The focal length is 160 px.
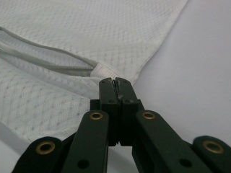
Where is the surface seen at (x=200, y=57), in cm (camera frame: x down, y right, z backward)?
(-3.7, 10.6, -20.4)

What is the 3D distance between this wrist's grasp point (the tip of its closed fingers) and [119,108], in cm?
3.2

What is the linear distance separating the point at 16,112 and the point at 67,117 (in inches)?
1.81

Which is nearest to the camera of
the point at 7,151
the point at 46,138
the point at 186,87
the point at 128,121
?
the point at 46,138

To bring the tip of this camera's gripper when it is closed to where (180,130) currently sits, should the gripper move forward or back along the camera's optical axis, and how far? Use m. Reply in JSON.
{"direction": "forward", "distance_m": 0.030}

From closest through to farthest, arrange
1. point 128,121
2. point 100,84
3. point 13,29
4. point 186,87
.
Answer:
point 128,121
point 100,84
point 186,87
point 13,29

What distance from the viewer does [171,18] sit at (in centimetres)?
25.5

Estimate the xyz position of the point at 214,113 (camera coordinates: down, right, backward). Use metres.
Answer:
(0.026, 0.094, -0.156)

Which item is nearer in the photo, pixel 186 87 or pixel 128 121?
pixel 128 121

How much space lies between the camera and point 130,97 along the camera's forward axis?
8.4 centimetres

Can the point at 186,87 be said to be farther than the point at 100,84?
Yes

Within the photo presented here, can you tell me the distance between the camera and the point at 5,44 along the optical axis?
197 mm

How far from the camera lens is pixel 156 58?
19.7cm

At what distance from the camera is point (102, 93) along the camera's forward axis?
0.087 metres

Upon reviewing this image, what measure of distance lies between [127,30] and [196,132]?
15.8 cm

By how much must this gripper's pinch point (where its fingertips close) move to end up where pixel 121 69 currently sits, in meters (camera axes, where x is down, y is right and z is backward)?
(-0.025, 0.005, -0.062)

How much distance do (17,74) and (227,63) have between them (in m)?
0.245

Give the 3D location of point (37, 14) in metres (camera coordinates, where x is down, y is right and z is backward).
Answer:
(-0.116, -0.125, -0.243)

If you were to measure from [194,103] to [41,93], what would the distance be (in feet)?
0.489

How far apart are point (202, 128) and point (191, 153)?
4.28 inches

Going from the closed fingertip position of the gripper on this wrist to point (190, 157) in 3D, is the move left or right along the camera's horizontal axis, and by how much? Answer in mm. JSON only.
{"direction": "right", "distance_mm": 22}

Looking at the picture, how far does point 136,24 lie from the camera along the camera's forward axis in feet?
0.789

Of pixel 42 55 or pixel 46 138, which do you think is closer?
pixel 46 138

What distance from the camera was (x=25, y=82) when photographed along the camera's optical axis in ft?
0.498

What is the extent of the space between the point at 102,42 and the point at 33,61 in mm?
90

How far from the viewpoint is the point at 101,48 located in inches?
7.76

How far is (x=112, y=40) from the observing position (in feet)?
0.692
